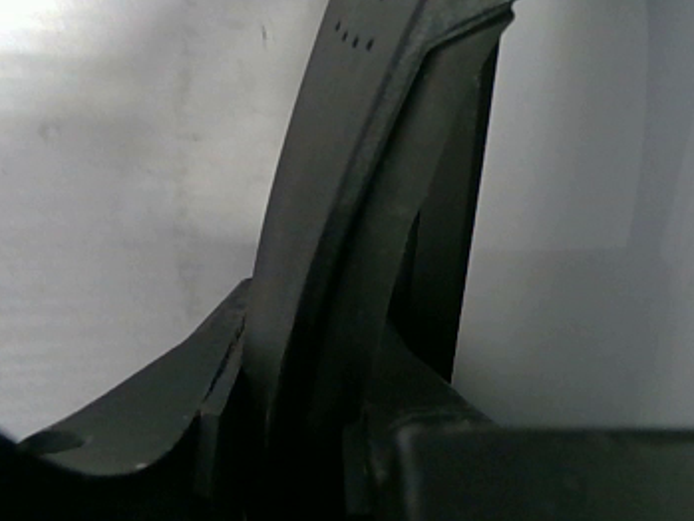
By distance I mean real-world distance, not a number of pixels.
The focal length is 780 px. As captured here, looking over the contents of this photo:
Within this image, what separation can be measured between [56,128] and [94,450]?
3.17 inches

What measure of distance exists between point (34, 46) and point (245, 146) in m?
0.044

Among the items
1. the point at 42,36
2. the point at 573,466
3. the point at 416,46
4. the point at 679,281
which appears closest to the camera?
the point at 573,466

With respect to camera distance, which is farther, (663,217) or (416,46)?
(663,217)

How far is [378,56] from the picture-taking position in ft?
0.261

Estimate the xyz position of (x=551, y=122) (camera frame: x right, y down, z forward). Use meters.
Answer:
(0.032, -0.021, 0.116)

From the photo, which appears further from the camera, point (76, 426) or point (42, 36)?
point (42, 36)

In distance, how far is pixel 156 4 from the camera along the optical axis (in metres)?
0.132

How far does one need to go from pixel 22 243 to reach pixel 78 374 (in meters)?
0.030

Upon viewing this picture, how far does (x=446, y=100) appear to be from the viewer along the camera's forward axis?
0.078m

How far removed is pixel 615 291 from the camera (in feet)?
0.356

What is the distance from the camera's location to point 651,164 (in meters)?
0.102

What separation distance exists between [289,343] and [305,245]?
1.1 centimetres

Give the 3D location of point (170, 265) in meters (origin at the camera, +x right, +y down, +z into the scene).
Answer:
(-0.035, 0.001, 0.153)

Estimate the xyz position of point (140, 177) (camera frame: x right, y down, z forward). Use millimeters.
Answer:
(-39, -15, 143)

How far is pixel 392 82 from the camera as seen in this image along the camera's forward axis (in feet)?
0.249

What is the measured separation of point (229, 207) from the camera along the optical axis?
0.509 feet

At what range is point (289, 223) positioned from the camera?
0.308ft

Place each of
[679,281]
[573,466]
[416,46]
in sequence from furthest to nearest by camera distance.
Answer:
[679,281] > [416,46] > [573,466]

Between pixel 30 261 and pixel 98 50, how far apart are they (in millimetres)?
40

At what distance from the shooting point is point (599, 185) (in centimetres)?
11.0

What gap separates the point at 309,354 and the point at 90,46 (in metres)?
0.077
